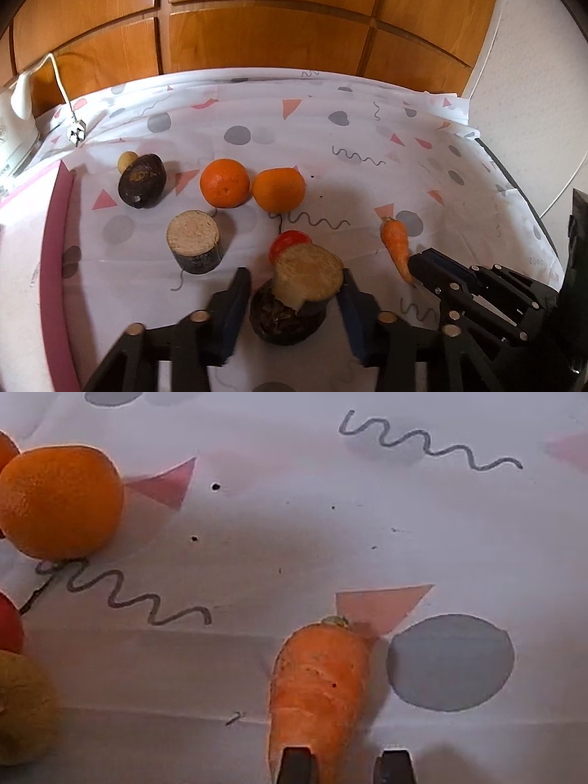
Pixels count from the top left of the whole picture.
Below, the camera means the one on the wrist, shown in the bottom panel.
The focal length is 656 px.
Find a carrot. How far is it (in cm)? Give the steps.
Location: (320, 688)
Edge pixels: (268, 696), (361, 724)
Span in pixels = √((361 - 268)² + (724 - 696)²) = 97 px
Real span ≈ 2.1 cm
Distance = focal length × real span / span in pixels = 656 × 2.1 / 97 = 14.2 cm
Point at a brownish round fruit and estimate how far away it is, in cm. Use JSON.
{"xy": [6, 706], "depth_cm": 12.9}
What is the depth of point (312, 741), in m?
0.133
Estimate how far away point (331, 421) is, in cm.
24.0
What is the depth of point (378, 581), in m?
0.179
